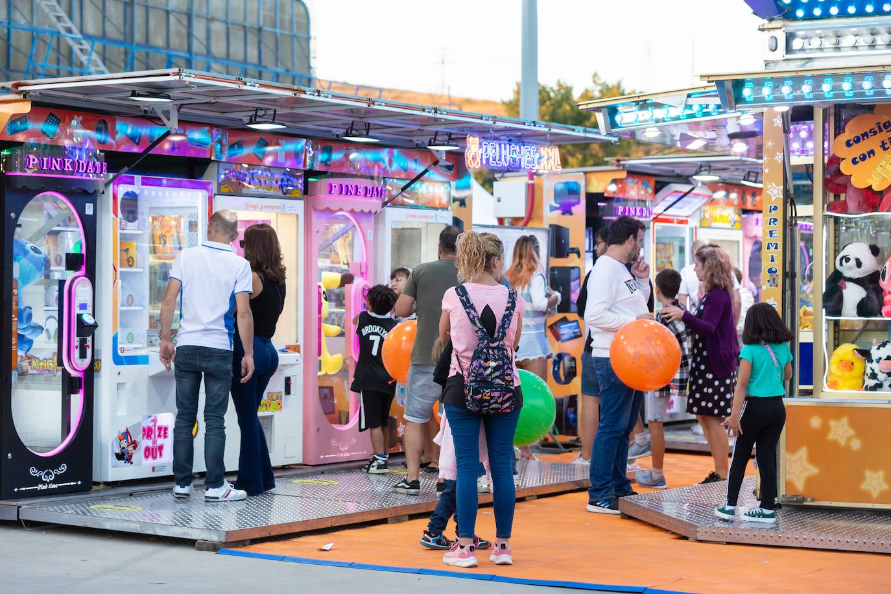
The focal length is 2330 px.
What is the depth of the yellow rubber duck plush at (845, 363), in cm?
1411.7
